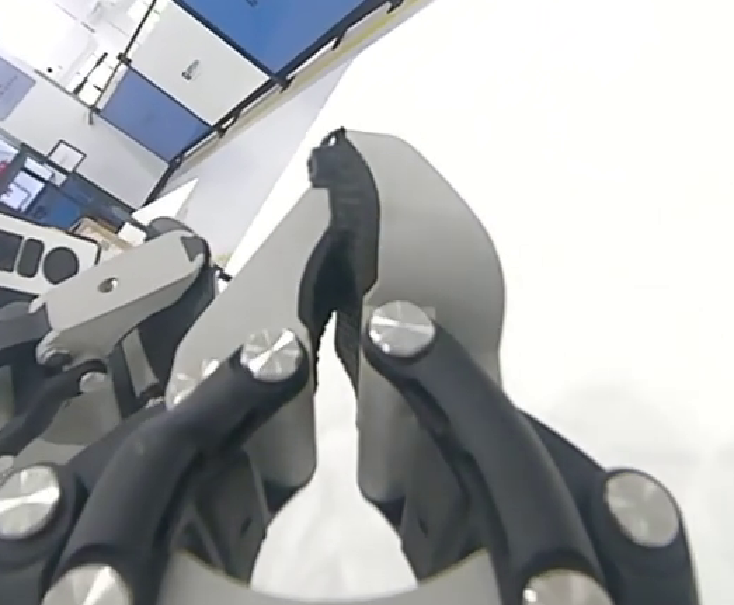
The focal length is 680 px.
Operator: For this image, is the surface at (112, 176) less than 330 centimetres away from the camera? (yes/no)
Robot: No
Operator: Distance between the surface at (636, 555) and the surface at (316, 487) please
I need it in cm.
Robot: 27.1 centimetres
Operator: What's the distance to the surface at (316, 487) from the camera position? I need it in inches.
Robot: 13.1 inches
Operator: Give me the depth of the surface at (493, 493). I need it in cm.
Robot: 7.3 centimetres
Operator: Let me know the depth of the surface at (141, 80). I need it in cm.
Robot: 435.5 centimetres
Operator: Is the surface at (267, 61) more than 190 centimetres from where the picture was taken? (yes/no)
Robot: Yes
